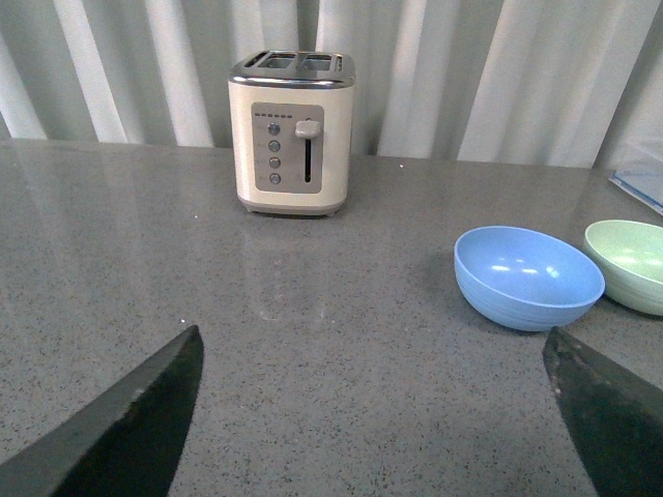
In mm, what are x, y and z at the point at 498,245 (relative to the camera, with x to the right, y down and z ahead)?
(179, -9, 440)

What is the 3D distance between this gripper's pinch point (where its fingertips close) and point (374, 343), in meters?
0.271

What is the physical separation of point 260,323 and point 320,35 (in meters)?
0.518

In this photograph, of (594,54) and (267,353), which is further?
(594,54)

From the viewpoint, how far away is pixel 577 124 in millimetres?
731

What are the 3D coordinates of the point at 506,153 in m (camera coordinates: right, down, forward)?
(0.335, -0.193, 0.789)

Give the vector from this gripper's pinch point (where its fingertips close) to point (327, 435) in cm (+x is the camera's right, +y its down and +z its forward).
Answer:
(-1.1, 10.5, 18.7)

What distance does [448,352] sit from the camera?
1.177ft

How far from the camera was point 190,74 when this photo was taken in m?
0.718

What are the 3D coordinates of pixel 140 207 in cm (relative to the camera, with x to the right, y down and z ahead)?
(-26.5, -6.5, 57.2)

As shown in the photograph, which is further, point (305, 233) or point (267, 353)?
point (305, 233)

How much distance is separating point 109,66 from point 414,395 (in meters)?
0.734

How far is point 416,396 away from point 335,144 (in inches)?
11.87

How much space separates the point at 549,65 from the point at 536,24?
71 millimetres

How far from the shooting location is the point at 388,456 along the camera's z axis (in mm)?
277

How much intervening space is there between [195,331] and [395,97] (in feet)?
2.296

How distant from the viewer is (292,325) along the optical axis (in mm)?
381

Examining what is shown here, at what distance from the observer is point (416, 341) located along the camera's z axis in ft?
1.213

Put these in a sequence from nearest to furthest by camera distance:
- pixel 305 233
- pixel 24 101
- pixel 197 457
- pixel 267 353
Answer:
pixel 197 457 → pixel 267 353 → pixel 305 233 → pixel 24 101

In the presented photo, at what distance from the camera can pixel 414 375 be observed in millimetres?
336

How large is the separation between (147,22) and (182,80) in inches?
4.01

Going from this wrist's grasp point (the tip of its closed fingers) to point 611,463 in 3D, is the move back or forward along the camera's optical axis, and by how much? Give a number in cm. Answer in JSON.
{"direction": "back", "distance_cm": 2.2}

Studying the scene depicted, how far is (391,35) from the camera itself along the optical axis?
68.1cm

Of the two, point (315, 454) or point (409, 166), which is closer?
point (315, 454)

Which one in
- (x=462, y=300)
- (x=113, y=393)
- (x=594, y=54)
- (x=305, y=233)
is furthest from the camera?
(x=594, y=54)

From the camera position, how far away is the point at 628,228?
467mm

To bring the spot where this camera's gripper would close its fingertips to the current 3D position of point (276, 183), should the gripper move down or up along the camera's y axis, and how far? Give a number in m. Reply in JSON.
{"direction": "up", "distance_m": 0.109}
